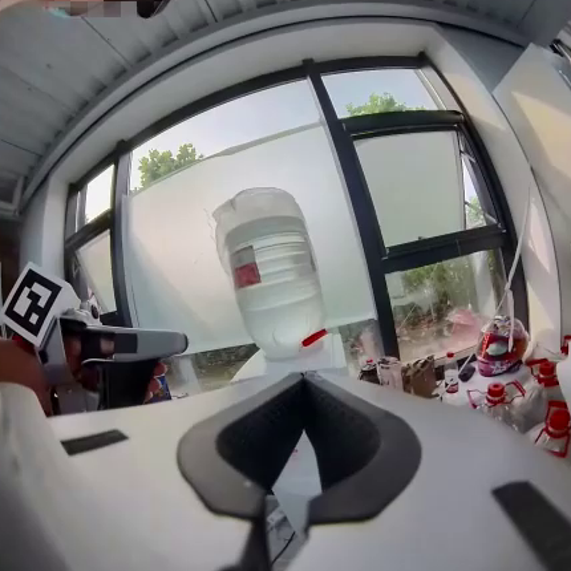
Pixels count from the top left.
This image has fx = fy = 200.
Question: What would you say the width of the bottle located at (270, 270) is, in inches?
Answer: Looks like 8.9 inches.

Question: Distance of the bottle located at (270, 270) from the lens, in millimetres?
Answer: The camera is 493 millimetres from the bottle located at (270, 270).

